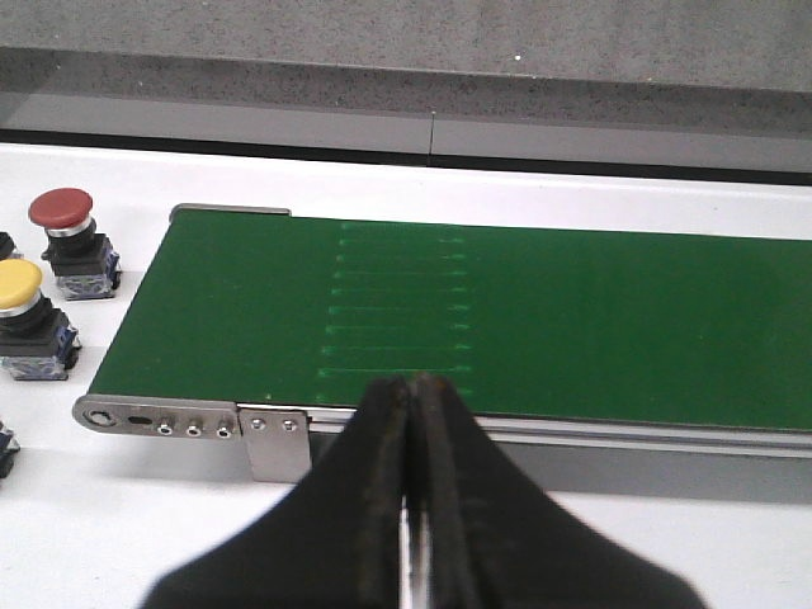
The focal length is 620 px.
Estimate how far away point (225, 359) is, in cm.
31.5
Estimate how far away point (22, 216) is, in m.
0.487
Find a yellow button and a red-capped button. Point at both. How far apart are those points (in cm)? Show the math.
Yellow button: at (20, 275), depth ≈ 35.2 cm
Red-capped button: at (64, 208), depth ≈ 39.9 cm
Gap across the image ≈ 4.3 cm
Depth gap = 39.9 − 35.2 = 4.7 cm
Distance = √(gap across the image² + depth gap²) = √(4.3² + 4.7²) = 6.4 cm
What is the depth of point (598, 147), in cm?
57.7
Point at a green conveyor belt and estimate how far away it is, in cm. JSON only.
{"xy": [258, 307], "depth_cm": 34.2}
